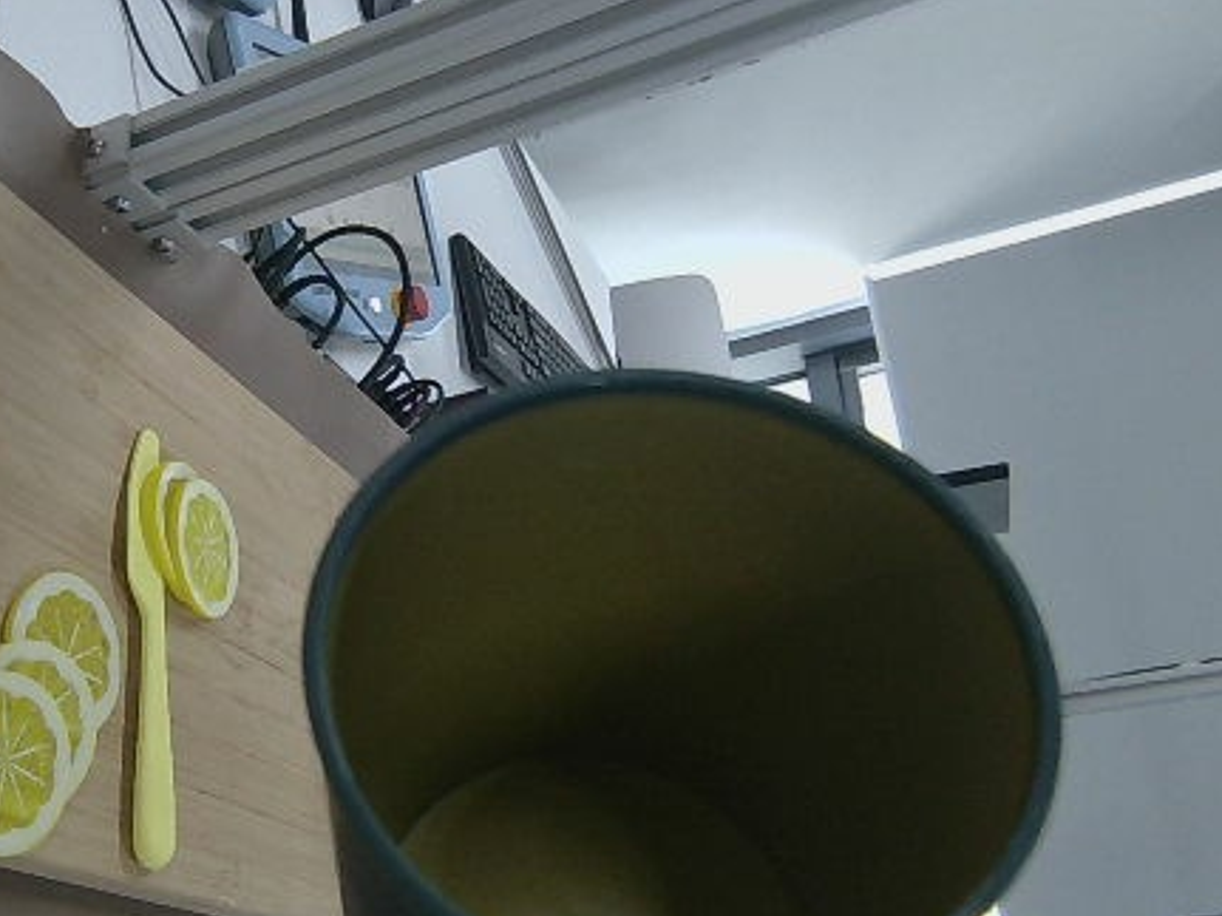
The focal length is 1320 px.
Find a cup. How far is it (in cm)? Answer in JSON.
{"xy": [681, 684], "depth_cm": 18.7}
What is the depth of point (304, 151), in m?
0.538
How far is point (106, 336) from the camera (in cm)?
52.7
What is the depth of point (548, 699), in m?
0.194
